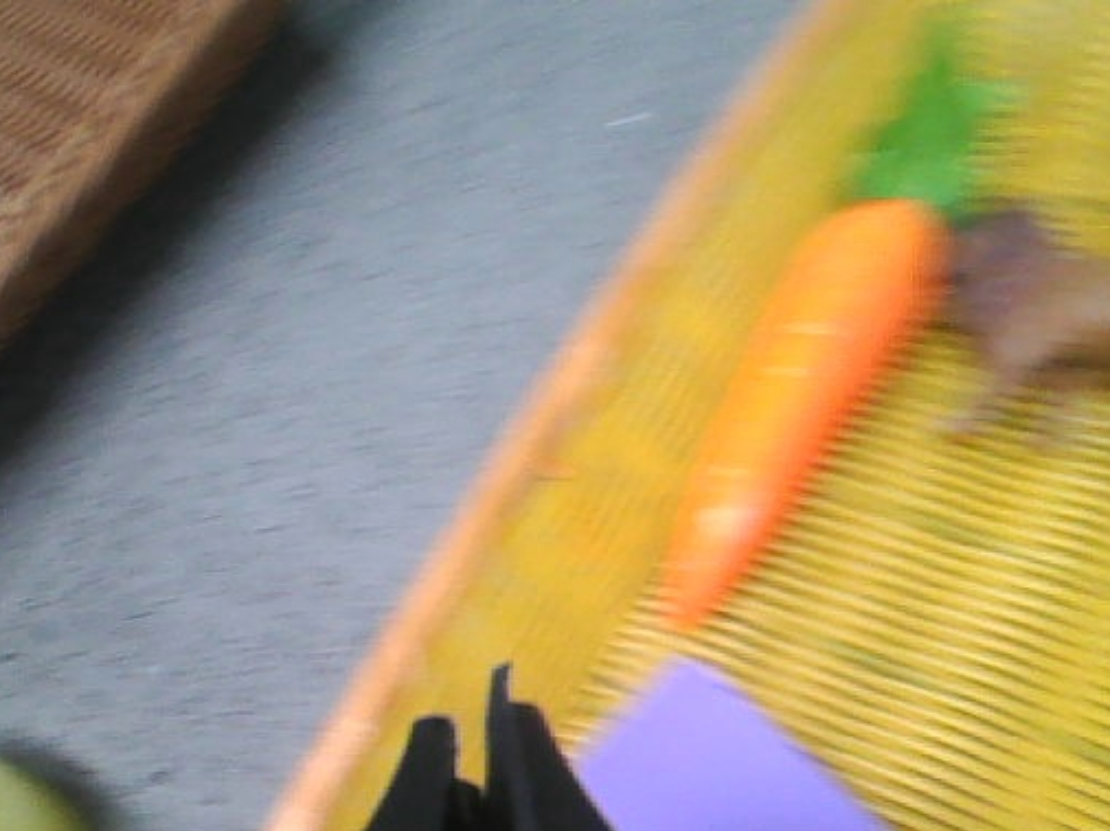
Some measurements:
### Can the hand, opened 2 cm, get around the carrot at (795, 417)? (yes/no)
no

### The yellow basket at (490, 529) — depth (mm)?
about 279 mm

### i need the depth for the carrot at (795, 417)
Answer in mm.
about 317 mm

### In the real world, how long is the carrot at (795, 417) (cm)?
about 17.4 cm

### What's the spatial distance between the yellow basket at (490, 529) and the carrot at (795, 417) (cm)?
about 10.3 cm

